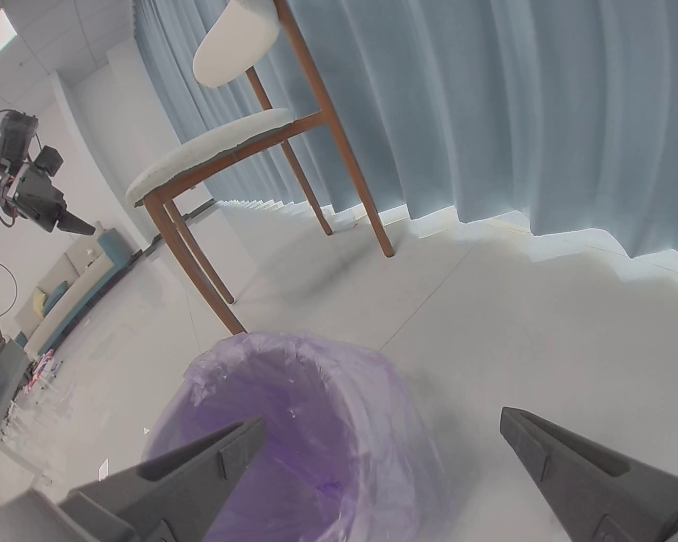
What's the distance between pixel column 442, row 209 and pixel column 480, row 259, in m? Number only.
0.286
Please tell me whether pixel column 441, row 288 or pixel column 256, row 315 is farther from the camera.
pixel column 256, row 315
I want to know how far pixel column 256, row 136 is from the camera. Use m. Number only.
0.448
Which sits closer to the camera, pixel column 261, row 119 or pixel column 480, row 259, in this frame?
pixel column 261, row 119
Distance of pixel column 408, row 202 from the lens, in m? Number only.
0.713
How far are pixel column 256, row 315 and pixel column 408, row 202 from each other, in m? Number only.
0.551
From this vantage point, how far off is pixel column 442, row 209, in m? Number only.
0.754
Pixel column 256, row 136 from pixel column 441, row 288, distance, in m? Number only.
0.475
